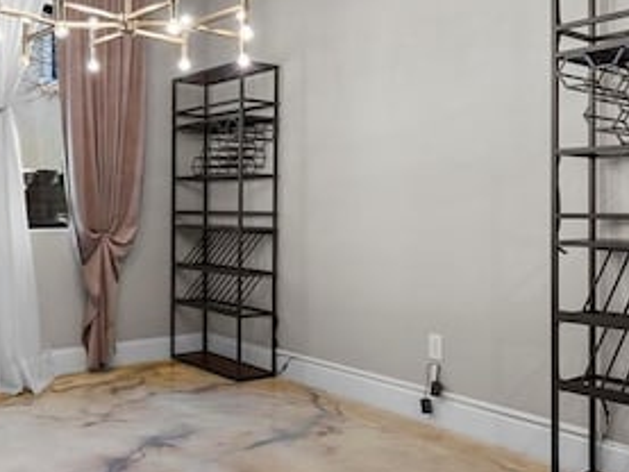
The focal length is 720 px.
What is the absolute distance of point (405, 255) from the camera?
12.3 feet

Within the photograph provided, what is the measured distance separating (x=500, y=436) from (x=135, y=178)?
2.55 metres

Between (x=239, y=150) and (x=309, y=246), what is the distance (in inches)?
27.2

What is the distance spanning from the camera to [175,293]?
485cm

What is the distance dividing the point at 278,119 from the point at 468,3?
1.39 m

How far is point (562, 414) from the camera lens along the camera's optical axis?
319 centimetres

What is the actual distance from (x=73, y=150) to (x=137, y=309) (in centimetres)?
115

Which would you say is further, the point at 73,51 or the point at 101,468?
the point at 73,51

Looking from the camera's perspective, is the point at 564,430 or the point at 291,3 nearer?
the point at 564,430

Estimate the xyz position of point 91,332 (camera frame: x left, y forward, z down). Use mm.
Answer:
(1374, 4290, 596)

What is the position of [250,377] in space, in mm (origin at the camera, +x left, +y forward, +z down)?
(396, 4311, 838)

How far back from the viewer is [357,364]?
13.1 ft

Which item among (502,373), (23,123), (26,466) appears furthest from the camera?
(23,123)

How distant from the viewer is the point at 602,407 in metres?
3.03

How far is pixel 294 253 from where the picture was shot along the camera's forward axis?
436cm

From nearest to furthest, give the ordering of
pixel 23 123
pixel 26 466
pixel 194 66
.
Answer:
pixel 26 466 < pixel 23 123 < pixel 194 66

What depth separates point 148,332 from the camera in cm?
472

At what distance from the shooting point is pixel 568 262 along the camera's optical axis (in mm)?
3115

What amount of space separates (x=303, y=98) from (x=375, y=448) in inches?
79.7

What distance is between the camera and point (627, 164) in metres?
2.94

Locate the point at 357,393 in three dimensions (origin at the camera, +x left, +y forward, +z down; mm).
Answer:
(-202, 3979, 834)

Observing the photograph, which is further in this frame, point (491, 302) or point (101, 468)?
point (491, 302)

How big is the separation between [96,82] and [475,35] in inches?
87.2
